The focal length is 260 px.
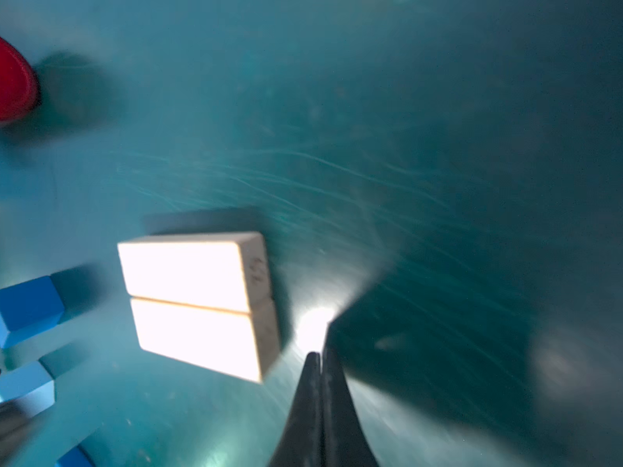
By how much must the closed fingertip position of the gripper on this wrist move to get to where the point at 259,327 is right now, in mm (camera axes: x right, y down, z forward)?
(-19, -11, 4)

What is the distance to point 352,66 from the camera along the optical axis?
7.5cm

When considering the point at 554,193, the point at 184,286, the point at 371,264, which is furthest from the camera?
the point at 184,286

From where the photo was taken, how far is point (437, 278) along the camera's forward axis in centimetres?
7.8

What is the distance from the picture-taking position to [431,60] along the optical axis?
6.6 cm

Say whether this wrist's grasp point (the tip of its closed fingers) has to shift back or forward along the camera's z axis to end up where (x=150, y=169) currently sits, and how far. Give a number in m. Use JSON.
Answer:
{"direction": "forward", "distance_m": 0.028}

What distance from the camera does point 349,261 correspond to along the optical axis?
90 millimetres

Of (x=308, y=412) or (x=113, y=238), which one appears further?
(x=113, y=238)

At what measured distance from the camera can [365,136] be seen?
0.08 metres

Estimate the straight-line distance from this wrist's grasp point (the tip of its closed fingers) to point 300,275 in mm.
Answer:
30

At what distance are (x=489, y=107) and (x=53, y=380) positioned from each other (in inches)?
14.22

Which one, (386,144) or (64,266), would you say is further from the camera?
(64,266)

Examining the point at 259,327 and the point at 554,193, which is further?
the point at 259,327

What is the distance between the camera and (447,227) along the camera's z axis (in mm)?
74

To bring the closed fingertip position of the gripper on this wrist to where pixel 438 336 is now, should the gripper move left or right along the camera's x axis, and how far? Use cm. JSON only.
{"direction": "right", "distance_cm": 3.9}

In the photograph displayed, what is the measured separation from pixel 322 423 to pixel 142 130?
0.440 feet

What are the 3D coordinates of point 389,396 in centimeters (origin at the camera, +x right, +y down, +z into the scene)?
(2.7, 5.2, 9.4)

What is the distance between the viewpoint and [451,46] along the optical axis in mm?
63

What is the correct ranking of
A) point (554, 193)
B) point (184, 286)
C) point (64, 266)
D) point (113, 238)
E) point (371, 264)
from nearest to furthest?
point (554, 193) → point (371, 264) → point (184, 286) → point (113, 238) → point (64, 266)

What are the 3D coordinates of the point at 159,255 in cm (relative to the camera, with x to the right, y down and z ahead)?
(-6.3, 0.8, 11.1)

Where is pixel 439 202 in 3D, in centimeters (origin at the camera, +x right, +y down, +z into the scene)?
(3.6, -0.8, 7.3)

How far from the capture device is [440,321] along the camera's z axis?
81 millimetres

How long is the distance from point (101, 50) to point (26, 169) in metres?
0.12

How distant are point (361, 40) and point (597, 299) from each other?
0.282ft

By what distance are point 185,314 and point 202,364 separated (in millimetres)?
21

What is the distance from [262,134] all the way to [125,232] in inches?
4.11

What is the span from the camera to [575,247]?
0.204 ft
